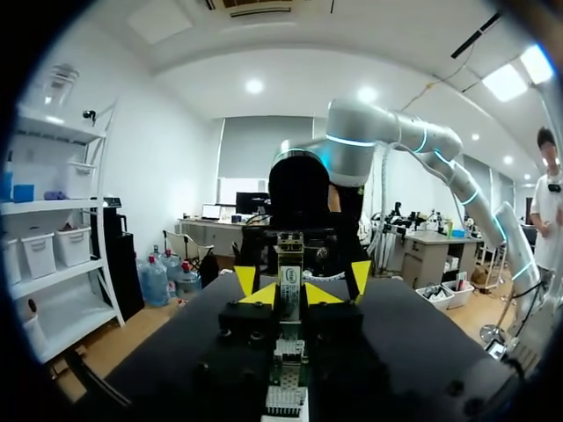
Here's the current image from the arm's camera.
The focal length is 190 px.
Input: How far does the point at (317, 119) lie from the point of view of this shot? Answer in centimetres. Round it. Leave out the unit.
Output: 282
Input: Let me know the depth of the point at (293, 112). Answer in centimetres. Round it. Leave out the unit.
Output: 273
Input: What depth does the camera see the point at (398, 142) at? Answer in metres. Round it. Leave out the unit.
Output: 0.32
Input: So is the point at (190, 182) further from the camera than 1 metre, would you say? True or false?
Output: true
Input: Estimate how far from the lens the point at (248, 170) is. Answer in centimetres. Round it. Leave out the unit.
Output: 302
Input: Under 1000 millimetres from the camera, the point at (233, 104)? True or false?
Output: false
